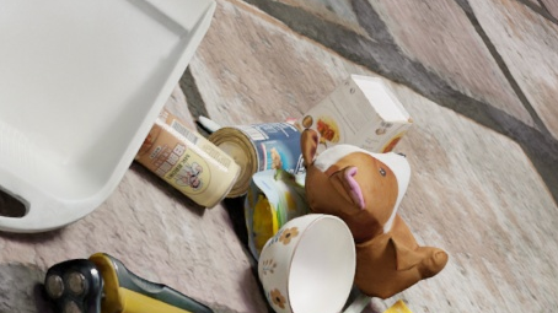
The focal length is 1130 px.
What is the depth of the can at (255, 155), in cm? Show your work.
Opposite edges: (208, 137), (300, 137)
Real size ≈ 9.9 cm
Size in pixels = 300 − 208 = 92 px
Distance = focal length × real size ÷ size in pixels = 1130 × 9.9 ÷ 92 = 121.6 cm
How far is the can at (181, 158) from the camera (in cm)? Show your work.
Opposite edges: (148, 132), (229, 190)
Real size ≈ 9.9 cm
Size in pixels = √((229 − 148)² + (190 − 132)²) = 100 px
Distance = focal length × real size ÷ size in pixels = 1130 × 9.9 ÷ 100 = 111.9 cm
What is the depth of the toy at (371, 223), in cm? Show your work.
Opposite edges: (310, 128), (383, 299)
Real size ≈ 19.4 cm
Size in pixels = √((383 − 310)² + (299 − 128)²) = 186 px
Distance = focal length × real size ÷ size in pixels = 1130 × 19.4 ÷ 186 = 117.9 cm
